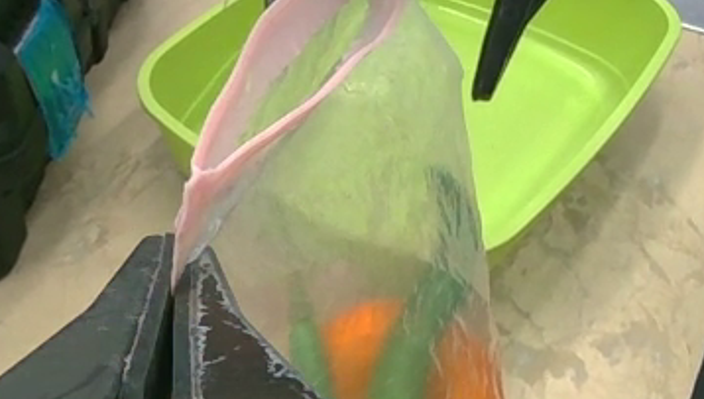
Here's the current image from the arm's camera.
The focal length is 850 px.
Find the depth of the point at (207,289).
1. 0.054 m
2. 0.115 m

2

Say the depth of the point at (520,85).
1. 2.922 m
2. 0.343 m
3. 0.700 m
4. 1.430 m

3

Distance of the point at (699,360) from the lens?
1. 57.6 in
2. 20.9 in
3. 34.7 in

2

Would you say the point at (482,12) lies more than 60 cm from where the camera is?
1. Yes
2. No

1

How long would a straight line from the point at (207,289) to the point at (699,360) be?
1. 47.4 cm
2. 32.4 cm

1

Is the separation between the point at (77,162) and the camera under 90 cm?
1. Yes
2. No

1

